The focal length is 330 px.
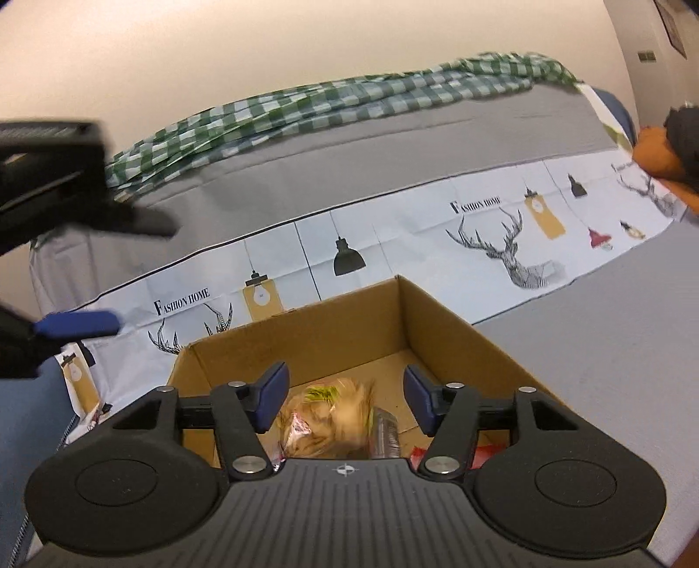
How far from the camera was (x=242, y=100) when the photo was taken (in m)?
0.67

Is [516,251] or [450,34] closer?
[516,251]

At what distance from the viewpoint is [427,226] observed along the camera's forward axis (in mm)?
604

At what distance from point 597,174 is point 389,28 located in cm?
70.6

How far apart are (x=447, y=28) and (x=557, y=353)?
3.095ft

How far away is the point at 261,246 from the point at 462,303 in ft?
1.22

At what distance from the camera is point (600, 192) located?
24.77 inches

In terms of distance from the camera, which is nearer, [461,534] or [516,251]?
[461,534]

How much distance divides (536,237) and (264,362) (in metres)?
0.57

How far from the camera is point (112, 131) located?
60.0 cm

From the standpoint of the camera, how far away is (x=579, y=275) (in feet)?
1.66

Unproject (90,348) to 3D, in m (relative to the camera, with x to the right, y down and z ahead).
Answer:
(-0.533, 0.114, 0.514)

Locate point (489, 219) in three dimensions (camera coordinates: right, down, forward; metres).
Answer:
(0.289, -0.149, 0.607)

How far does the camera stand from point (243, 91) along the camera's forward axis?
26.34 inches

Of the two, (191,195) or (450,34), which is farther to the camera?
(450,34)

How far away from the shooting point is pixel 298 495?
0.05 m

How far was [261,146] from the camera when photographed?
0.56 meters

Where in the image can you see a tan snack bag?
(336, 419)
